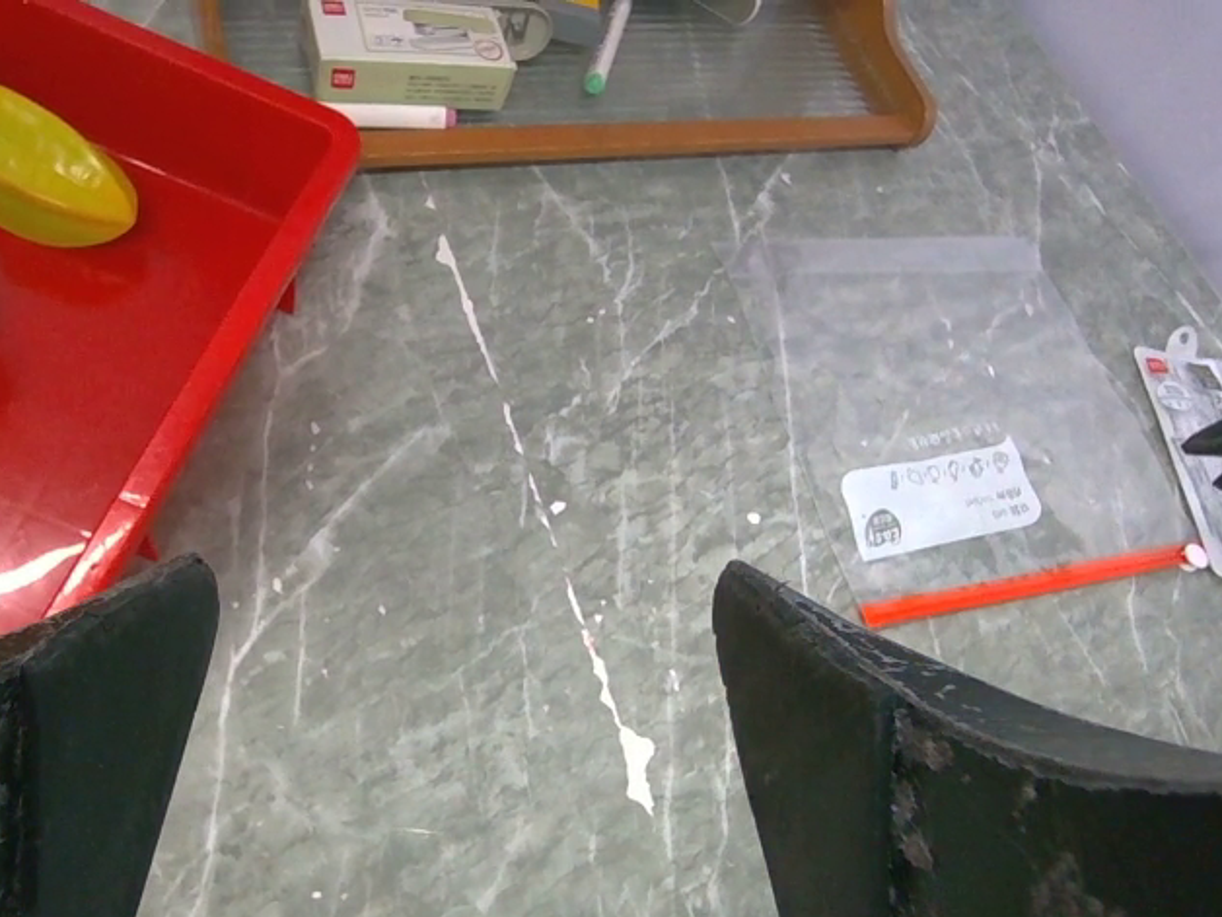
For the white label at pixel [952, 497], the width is 5.2 cm.
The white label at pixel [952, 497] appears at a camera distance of 49.8 cm.
